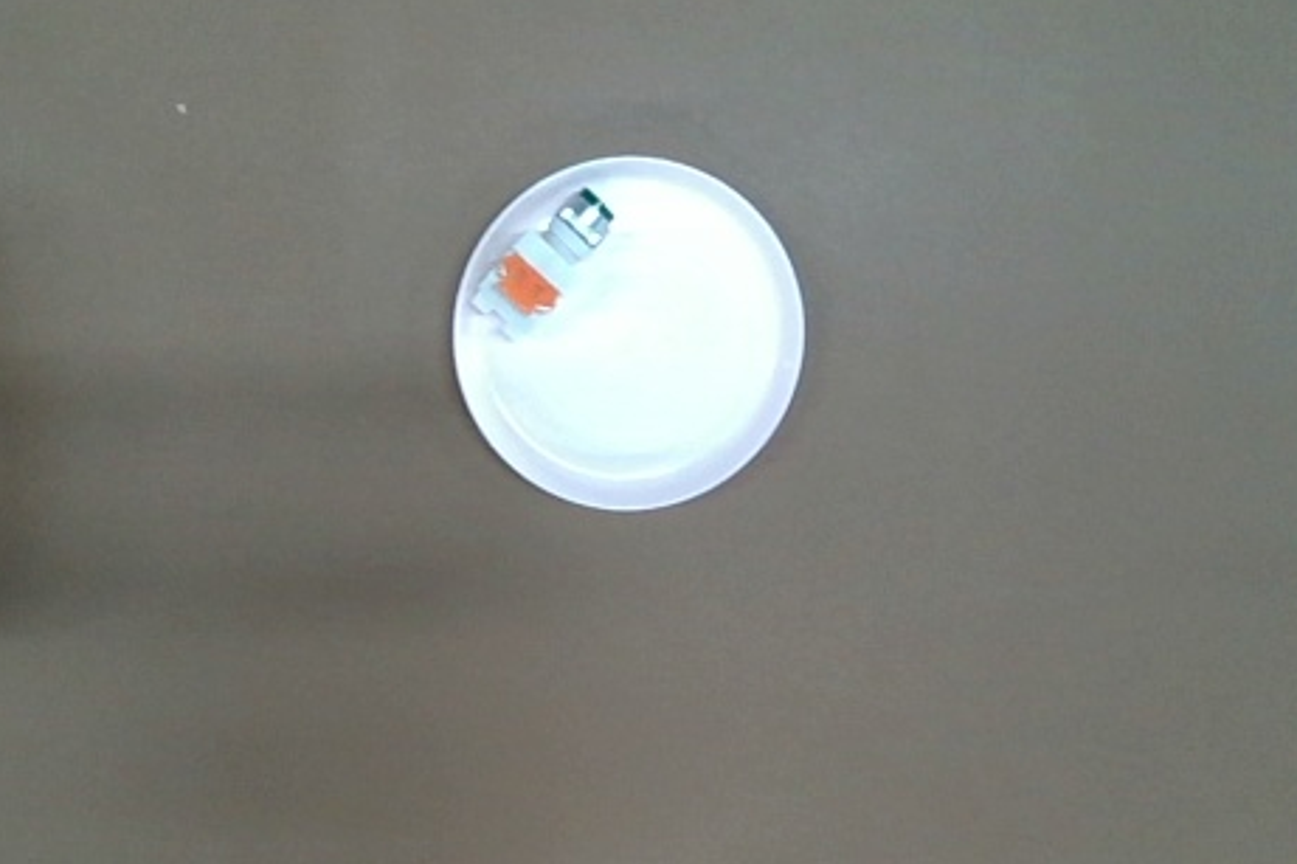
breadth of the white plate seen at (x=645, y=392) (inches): 7.3
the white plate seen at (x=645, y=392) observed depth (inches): 23.5
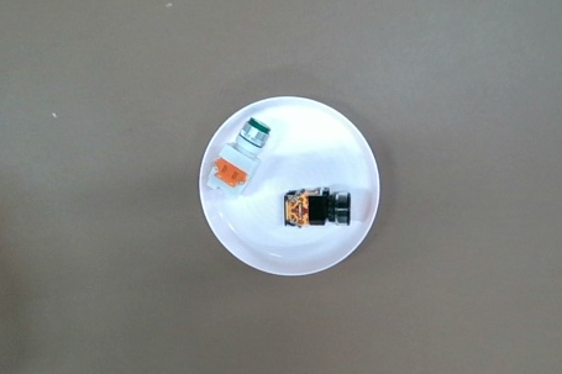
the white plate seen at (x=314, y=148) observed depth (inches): 19.6
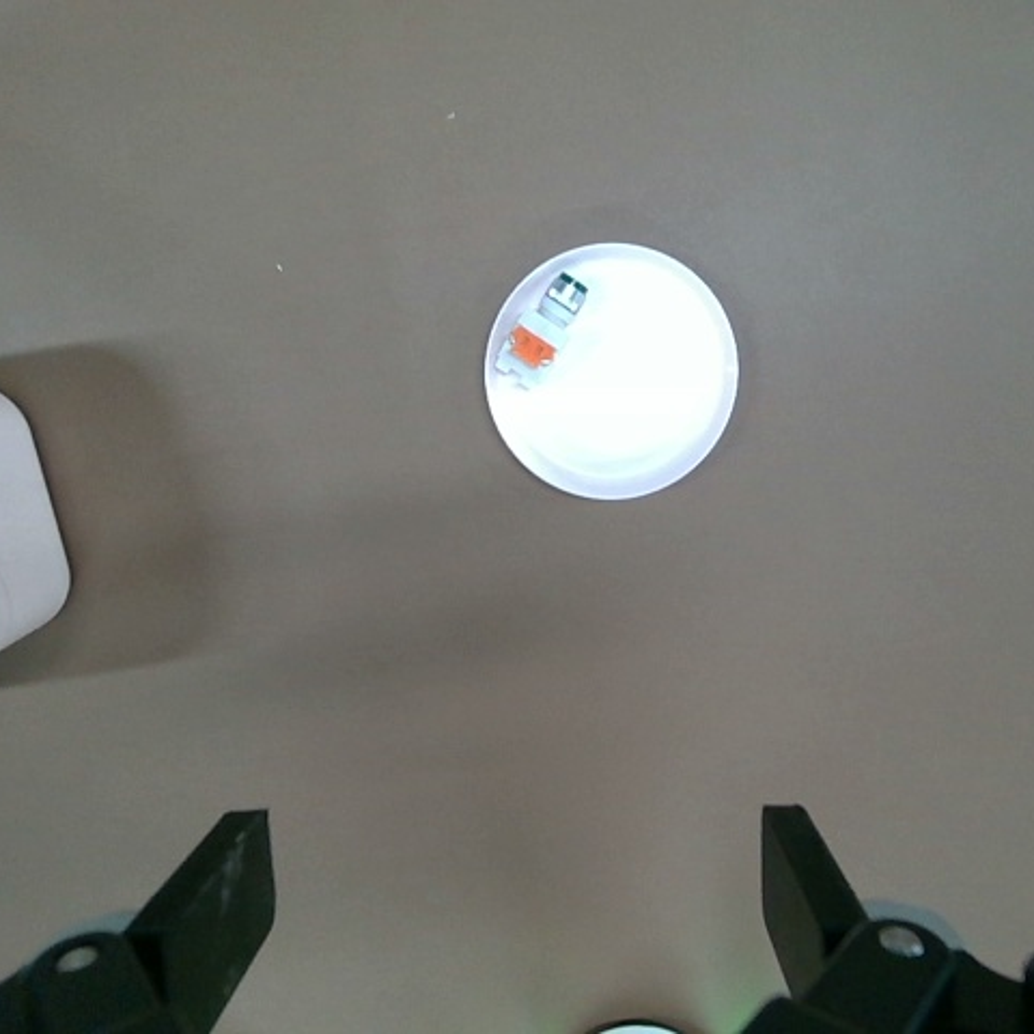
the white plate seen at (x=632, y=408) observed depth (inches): 24.7
